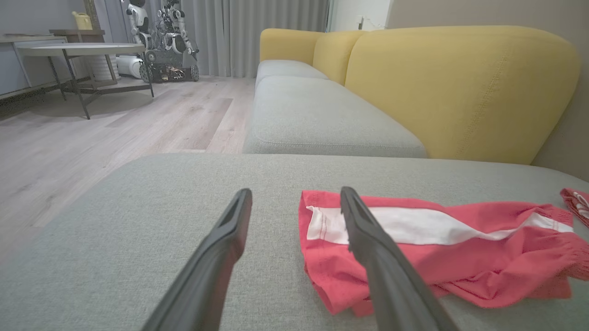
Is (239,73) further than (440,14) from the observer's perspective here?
Yes

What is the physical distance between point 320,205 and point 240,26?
12.170ft

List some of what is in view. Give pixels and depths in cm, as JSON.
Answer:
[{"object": "yellow backrest", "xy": [460, 92], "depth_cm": 61.7}]

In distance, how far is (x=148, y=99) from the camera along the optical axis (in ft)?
6.788

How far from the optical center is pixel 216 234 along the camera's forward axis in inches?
3.11

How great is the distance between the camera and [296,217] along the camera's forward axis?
0.289 meters

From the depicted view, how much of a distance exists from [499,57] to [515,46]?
37mm

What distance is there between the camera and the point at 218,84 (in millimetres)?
2848

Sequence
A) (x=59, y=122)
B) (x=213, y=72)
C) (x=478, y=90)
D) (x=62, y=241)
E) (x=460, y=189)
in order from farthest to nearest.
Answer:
(x=213, y=72) > (x=59, y=122) > (x=478, y=90) > (x=460, y=189) > (x=62, y=241)

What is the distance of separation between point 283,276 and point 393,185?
0.801ft

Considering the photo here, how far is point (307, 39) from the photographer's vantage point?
2.509m

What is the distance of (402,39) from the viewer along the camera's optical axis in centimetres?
93.2

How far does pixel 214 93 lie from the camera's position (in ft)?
8.017

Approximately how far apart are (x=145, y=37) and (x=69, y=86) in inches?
52.04

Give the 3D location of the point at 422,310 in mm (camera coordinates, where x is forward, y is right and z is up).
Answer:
(52, 30, -32)

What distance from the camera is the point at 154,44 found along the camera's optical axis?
287.7 cm

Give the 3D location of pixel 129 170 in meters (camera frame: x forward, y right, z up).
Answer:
(0.388, -0.290, 0.008)

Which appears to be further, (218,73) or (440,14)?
(218,73)
